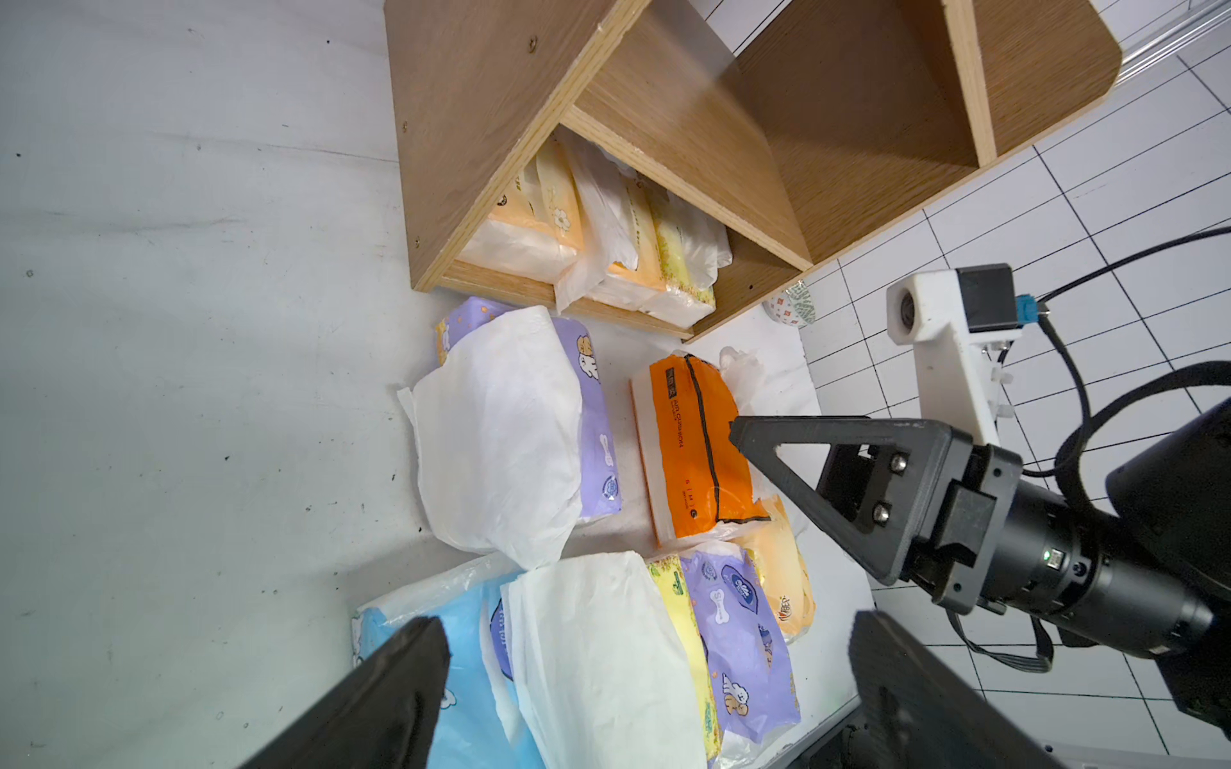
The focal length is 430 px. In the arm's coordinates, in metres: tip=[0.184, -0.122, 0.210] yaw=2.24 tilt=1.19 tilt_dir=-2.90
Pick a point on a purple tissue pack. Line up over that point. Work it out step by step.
Purple tissue pack: pixel (600, 479)
Where the gripper would land: (343, 648)
Offset right in the image ~ 0.105 m
Offset up in the image ~ 0.092 m
Image right, in the arm's axes = (cos(yaw), sin(yaw)) = (cos(2.24), sin(2.24)) = (-0.620, 0.784)
Image up, in the arm's axes = (-sin(yaw), cos(yaw)) = (-0.784, -0.620)
Move = offset right * image right + offset up * image up = 0.105 * (-0.620, 0.784) + 0.092 * (-0.784, -0.620) = (-0.137, 0.025) m
Target = tip + move = (0.184, -0.122) + (-0.137, 0.025) = (0.047, -0.097) m
Distance to move = sqrt((-0.137)**2 + 0.025**2) = 0.139 m
Lined up already (within 0.02 m)? 0.139 >= 0.02, so no
